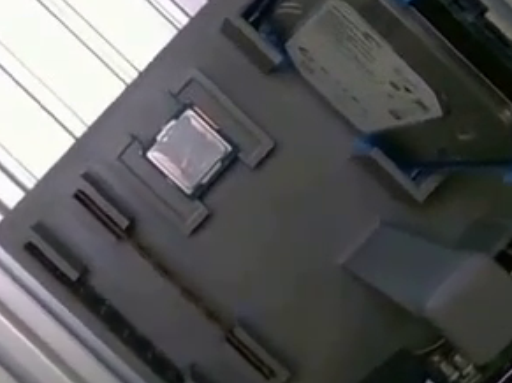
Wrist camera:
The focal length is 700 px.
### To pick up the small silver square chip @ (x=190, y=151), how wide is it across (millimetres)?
About 35 mm, judging by the image.

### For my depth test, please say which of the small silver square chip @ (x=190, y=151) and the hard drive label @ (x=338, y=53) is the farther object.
I'd go with the small silver square chip.

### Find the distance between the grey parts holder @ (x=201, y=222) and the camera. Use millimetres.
I'd estimate 357 mm.

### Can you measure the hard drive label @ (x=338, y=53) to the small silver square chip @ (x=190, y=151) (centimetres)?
Close to 9.5 cm.

